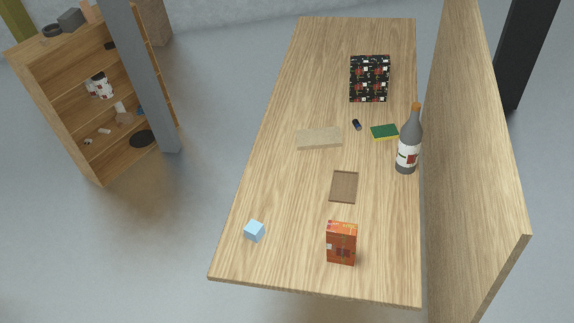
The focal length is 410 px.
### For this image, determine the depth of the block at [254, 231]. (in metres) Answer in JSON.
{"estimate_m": 1.36}

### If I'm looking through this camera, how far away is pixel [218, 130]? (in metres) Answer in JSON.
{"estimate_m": 2.89}

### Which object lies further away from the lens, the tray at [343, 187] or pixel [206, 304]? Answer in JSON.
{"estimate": "pixel [206, 304]"}

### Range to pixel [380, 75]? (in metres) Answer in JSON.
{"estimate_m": 1.74}

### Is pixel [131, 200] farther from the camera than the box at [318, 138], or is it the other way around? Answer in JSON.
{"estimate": "pixel [131, 200]"}

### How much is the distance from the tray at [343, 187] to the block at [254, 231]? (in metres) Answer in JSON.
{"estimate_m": 0.38}

